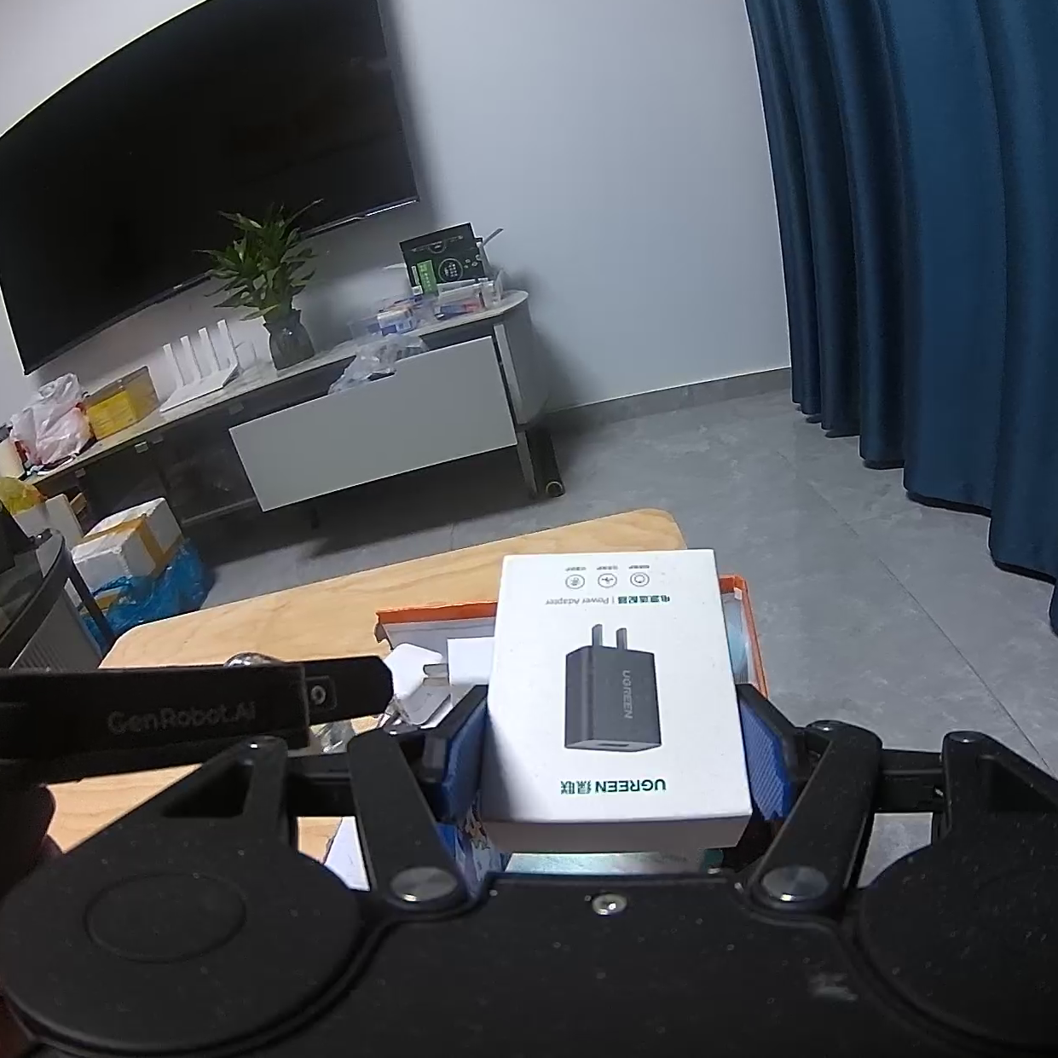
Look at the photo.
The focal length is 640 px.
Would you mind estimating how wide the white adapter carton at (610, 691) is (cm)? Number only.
5.2
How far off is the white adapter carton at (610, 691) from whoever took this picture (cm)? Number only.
13.1
